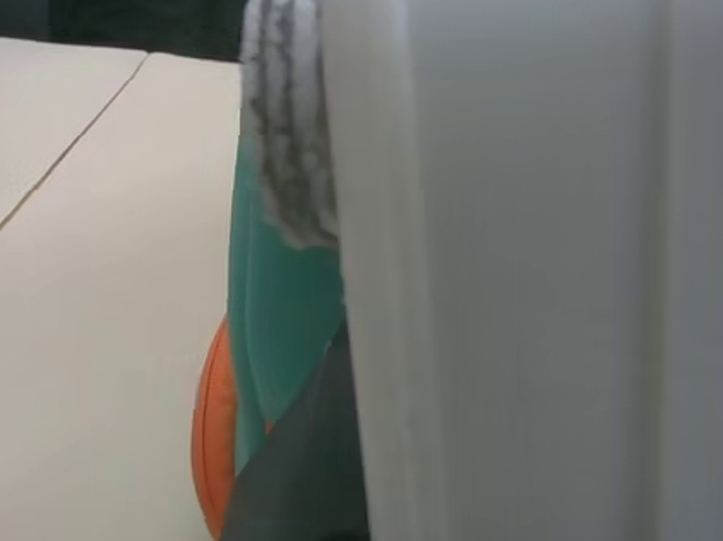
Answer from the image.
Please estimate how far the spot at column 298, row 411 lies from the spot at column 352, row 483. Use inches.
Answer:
0.4in
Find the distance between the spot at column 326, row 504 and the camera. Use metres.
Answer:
0.060m
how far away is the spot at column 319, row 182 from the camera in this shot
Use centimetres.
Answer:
6.2cm
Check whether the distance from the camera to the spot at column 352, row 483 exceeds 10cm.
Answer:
no
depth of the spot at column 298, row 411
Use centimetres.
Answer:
6.7cm
